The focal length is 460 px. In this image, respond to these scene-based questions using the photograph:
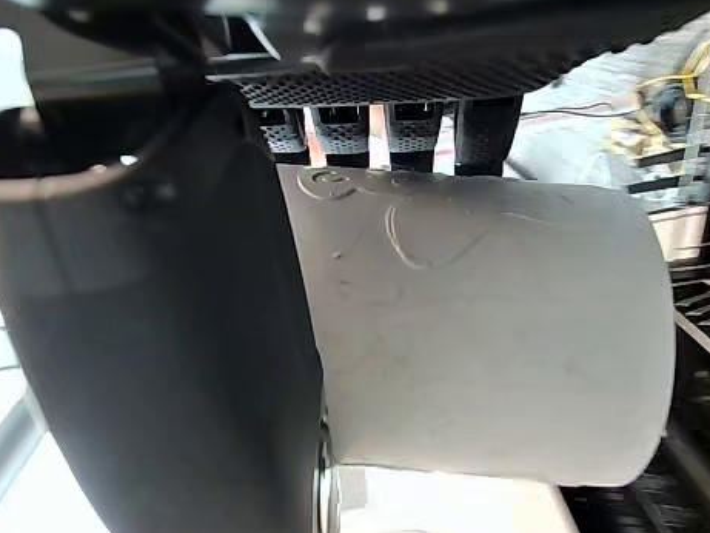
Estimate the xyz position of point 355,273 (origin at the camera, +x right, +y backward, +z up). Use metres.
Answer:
(0.000, -0.082, -0.001)

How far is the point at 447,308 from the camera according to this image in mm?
80

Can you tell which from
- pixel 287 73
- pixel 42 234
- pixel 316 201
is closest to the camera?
pixel 42 234

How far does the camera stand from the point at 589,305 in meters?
0.080

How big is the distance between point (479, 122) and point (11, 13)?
0.268 feet

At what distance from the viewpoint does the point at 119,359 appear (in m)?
0.047

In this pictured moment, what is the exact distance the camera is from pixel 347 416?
0.267 ft

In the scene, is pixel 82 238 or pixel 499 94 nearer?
pixel 82 238

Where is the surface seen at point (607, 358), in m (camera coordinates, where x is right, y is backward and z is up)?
(0.043, -0.080, -0.016)

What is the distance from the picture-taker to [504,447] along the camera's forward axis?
0.085 m

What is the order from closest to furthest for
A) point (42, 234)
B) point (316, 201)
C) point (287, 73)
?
1. point (42, 234)
2. point (287, 73)
3. point (316, 201)

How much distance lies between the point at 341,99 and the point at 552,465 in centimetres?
7.8

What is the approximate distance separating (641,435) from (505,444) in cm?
2.4

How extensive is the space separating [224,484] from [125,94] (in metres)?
0.045

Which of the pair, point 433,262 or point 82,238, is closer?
point 82,238

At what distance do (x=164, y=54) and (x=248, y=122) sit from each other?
0.45 inches

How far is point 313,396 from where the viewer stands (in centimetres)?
7.1

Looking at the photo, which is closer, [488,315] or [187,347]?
[187,347]

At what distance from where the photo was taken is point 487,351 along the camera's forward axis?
0.080 metres

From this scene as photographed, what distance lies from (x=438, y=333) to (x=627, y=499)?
1.047 feet

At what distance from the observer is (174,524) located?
0.059 metres

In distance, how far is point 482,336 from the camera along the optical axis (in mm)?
80

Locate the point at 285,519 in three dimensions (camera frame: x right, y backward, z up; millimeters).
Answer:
(-9, -65, -34)
